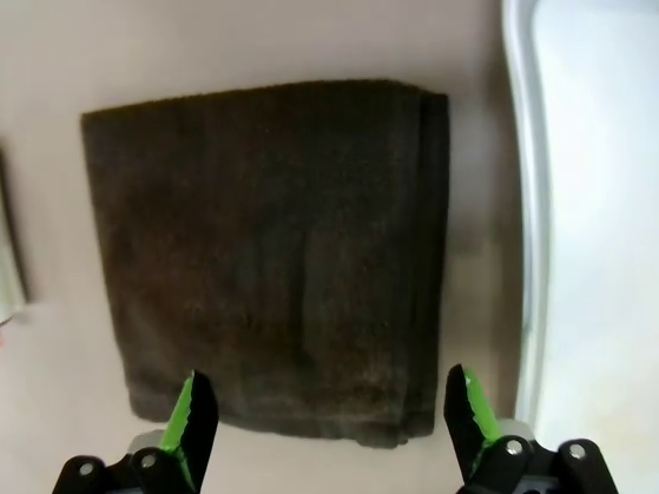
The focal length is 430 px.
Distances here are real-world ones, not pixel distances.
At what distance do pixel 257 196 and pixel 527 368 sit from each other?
127mm

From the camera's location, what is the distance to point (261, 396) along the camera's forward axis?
0.192 metres

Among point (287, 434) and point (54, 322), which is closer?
point (287, 434)

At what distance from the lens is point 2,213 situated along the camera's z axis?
0.216m

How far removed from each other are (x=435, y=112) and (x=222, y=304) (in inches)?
4.74

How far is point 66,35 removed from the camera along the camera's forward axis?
7.29 inches

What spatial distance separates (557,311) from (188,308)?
165 millimetres

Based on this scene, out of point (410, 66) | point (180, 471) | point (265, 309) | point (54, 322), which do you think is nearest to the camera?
point (180, 471)

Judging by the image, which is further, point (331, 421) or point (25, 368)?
point (25, 368)

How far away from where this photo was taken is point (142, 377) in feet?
0.691

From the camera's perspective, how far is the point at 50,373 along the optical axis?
247mm

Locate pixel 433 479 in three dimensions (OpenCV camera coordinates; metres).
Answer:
(0.057, 0.124, 0.204)

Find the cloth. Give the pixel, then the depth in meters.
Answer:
[272, 248], 0.174 meters

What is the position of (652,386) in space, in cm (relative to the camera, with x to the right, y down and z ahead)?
(16.3, 6.8, 16.4)

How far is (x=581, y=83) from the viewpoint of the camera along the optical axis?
0.143 metres

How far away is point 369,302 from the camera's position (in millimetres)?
170

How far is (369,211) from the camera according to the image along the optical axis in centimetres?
16.3

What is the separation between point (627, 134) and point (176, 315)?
217mm
